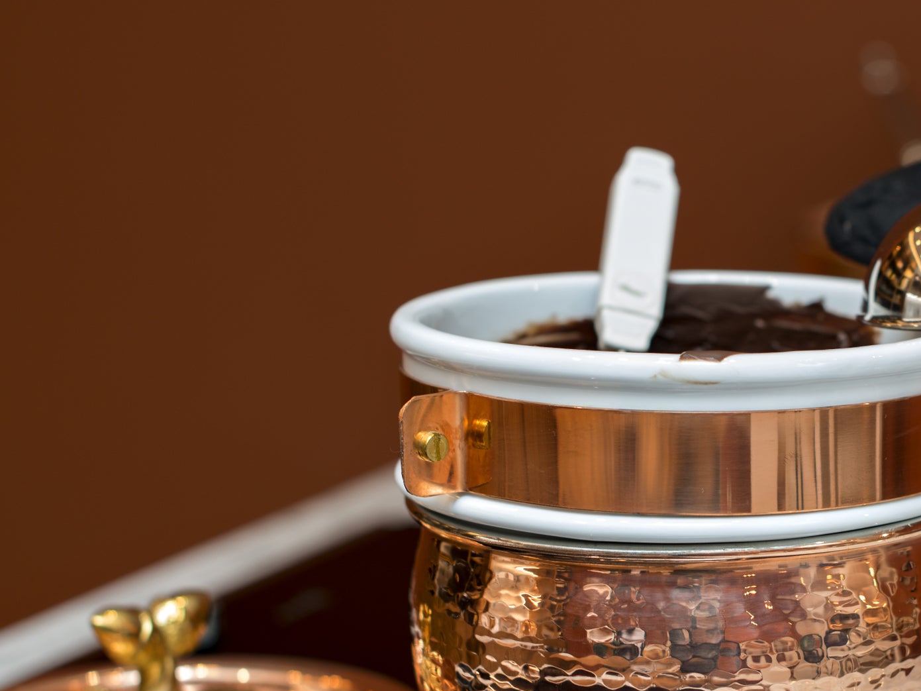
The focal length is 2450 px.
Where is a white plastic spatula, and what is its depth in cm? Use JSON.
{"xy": [637, 250], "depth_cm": 92.5}
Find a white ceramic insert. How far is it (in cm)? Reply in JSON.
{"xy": [669, 384], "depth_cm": 76.0}
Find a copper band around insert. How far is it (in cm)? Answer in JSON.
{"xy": [686, 455], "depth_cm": 76.8}
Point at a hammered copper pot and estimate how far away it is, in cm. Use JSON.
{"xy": [691, 586], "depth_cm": 77.2}
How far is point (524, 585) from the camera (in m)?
0.791
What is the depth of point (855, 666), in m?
0.785
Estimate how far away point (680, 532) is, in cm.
77.0
